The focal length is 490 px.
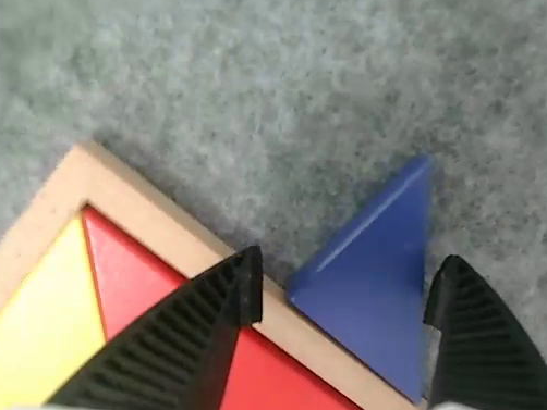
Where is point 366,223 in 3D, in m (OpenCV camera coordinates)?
(0.021, 0.004, 0.114)

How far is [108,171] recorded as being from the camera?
0.113 metres

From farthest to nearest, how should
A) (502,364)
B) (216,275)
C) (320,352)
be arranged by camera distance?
(320,352) > (216,275) > (502,364)

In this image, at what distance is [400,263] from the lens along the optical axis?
0.117 metres

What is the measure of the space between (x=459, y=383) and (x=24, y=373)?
0.111 meters

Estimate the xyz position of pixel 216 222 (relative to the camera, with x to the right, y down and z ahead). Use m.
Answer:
(-0.015, 0.004, 0.126)

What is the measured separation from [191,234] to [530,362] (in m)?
0.074

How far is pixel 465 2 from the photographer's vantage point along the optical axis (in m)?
0.107

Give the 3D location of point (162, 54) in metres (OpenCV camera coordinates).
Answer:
(-0.025, -0.034, 0.112)

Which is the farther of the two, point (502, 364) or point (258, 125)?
point (258, 125)

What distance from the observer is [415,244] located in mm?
115

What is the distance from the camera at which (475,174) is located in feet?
0.395

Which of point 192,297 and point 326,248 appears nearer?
point 192,297

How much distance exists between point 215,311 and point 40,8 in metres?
0.077

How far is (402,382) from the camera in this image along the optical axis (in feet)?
0.428

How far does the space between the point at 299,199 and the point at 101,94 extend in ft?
0.175

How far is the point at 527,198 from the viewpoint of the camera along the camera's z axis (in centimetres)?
12.2

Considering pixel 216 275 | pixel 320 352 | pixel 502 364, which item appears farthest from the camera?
pixel 320 352

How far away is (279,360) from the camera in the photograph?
0.427 feet

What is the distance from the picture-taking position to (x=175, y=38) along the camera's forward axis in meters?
0.111

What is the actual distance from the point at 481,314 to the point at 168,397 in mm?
60

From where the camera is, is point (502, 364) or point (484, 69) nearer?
point (502, 364)

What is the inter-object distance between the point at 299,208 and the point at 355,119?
2.6cm
